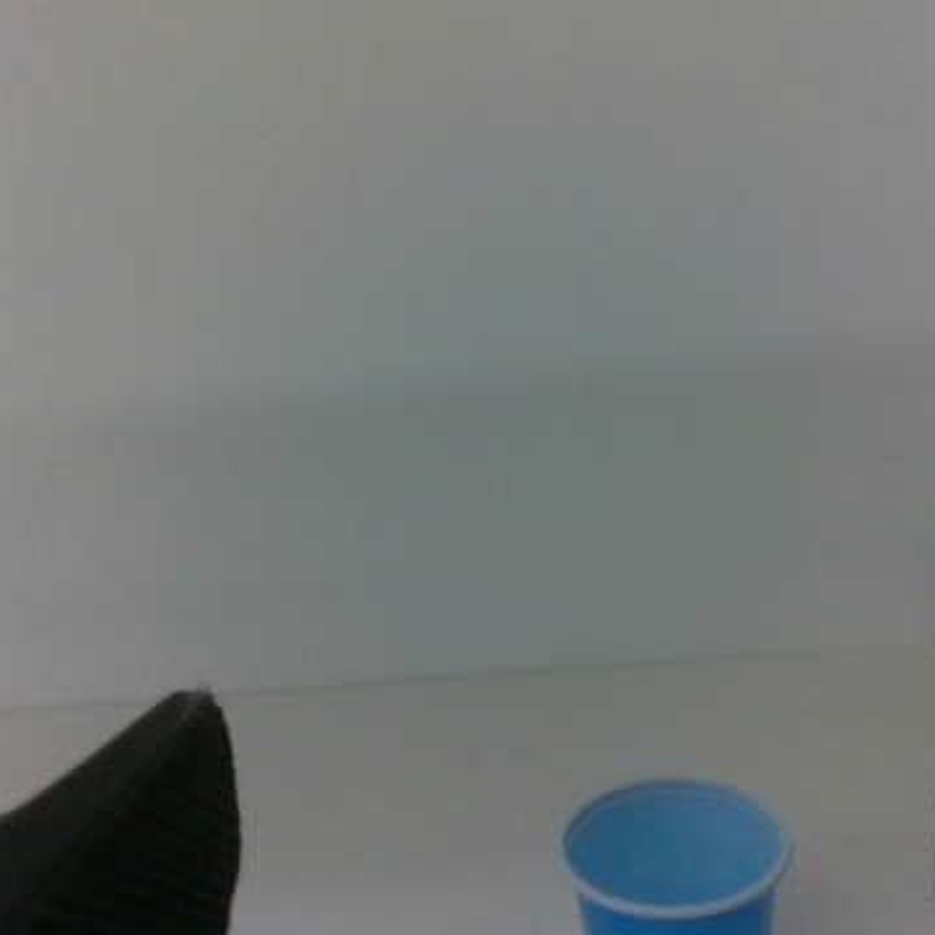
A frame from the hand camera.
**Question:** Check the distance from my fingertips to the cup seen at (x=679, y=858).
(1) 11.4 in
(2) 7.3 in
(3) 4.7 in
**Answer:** (1)

